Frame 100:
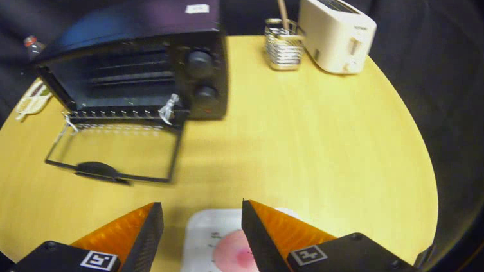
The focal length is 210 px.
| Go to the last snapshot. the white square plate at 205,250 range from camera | 22.9 centimetres. |
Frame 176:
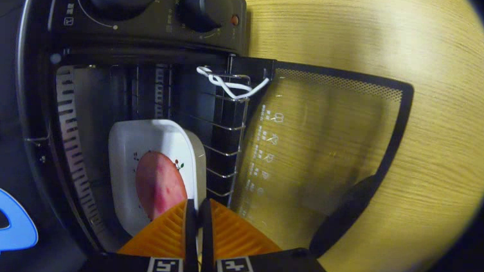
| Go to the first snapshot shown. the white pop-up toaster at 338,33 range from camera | 37.0 centimetres. |
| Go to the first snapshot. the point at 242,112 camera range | 40.2 centimetres. |
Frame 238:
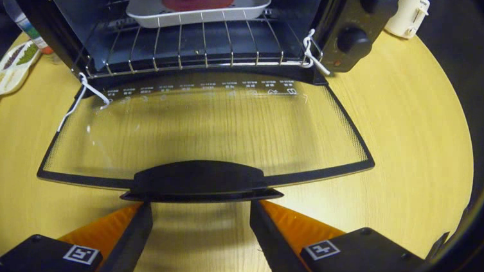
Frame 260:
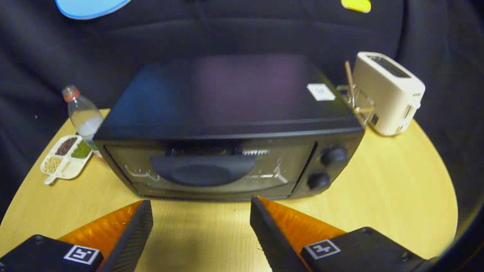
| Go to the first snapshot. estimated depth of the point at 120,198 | 27.1 centimetres. |
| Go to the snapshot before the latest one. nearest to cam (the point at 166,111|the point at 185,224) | The point at 185,224. |
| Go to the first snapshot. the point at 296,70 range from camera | 50.3 centimetres. |
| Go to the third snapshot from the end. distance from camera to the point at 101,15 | 7.2 centimetres. |
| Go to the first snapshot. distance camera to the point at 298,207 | 28.0 centimetres. |
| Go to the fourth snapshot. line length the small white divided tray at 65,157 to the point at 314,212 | 62.8 centimetres. |
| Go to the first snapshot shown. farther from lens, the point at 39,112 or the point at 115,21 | The point at 39,112. |
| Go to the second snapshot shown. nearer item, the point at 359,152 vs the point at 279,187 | The point at 359,152. |
